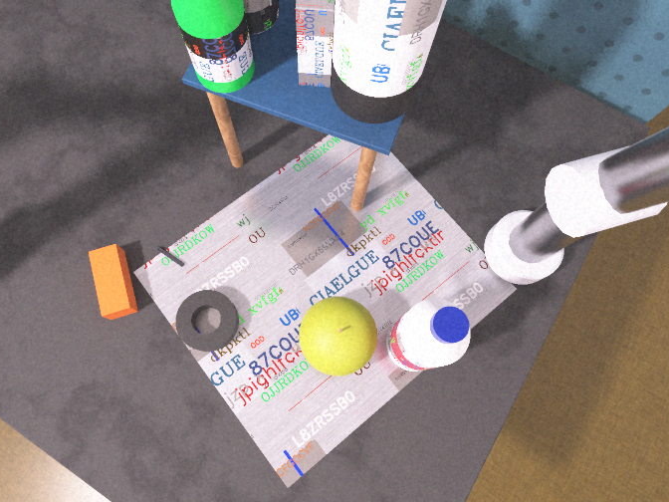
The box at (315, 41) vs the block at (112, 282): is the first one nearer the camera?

Yes

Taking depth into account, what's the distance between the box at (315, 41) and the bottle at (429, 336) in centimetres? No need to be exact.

Roughly 26 cm

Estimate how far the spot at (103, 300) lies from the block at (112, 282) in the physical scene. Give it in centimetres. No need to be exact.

Roughly 2 cm

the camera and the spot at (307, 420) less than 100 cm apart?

Yes

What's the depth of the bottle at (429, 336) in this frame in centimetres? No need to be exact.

Roughly 42 cm

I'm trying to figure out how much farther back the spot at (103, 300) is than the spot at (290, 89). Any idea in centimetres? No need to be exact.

Roughly 9 cm

